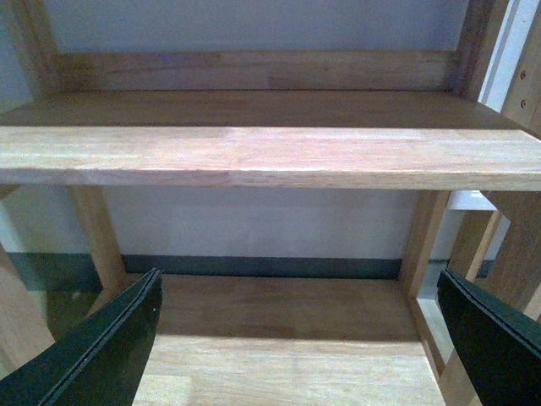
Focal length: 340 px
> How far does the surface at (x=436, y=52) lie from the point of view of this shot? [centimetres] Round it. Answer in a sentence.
The distance between the lens and the surface at (x=436, y=52) is 51cm.
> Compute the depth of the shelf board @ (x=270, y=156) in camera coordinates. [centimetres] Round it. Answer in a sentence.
Relative to the camera, the shelf board @ (x=270, y=156) sits at a depth of 32cm.
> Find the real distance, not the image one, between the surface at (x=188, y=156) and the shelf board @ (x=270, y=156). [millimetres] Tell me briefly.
Straight-line distance, the surface at (x=188, y=156) to the shelf board @ (x=270, y=156): 78mm.
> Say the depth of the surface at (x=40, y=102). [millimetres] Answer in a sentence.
The z-distance from the camera to the surface at (x=40, y=102) is 492mm.
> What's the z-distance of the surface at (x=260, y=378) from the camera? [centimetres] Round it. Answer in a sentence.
The z-distance from the camera to the surface at (x=260, y=378) is 57cm.
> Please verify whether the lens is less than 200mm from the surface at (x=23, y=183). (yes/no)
No.
